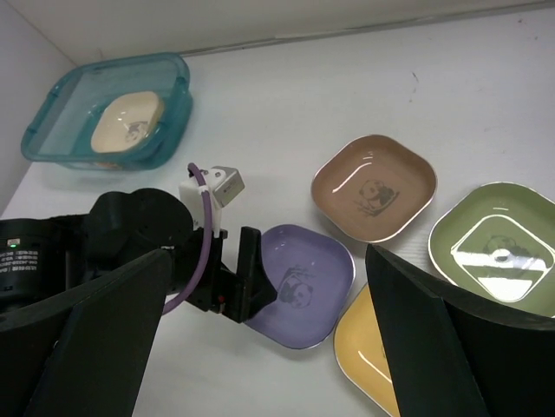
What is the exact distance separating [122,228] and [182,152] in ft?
1.416

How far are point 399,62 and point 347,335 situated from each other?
0.447 meters

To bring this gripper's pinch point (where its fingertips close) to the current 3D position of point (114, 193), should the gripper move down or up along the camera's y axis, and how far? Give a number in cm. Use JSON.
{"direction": "up", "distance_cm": 3.2}

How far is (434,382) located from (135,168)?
0.659 m

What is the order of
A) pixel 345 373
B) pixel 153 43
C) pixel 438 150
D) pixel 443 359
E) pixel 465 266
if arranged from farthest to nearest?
pixel 153 43
pixel 438 150
pixel 465 266
pixel 345 373
pixel 443 359

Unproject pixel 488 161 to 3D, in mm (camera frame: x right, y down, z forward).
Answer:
(276, -66, 448)

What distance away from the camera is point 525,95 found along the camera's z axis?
1.551ft

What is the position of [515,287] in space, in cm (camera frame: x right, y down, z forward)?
(25.9, 8.4, 37.1)

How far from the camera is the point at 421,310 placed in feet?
0.302

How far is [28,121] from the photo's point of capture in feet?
2.738

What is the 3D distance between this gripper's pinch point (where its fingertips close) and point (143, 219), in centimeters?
13.8

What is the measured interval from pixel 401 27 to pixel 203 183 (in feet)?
1.638

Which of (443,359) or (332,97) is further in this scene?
(332,97)

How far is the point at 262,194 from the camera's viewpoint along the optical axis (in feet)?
1.773

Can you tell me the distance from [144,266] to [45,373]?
2.09 inches

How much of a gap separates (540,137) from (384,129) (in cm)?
19.9

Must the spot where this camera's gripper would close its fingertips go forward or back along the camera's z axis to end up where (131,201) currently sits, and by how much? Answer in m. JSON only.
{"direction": "forward", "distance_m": 0.101}

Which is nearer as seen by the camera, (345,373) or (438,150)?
(345,373)

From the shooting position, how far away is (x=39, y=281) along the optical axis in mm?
241

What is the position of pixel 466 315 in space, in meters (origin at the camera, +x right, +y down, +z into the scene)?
(0.040, 0.022, 0.073)

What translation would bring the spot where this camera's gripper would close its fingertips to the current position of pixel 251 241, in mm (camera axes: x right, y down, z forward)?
(-23, 12, 197)

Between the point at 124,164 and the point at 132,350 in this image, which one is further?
the point at 124,164

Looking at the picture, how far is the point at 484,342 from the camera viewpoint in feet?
0.210

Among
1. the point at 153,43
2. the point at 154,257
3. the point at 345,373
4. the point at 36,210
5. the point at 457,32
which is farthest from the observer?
the point at 153,43

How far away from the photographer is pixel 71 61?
3.057 feet

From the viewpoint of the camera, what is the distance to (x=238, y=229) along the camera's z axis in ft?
1.726

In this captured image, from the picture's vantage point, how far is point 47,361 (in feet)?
0.234
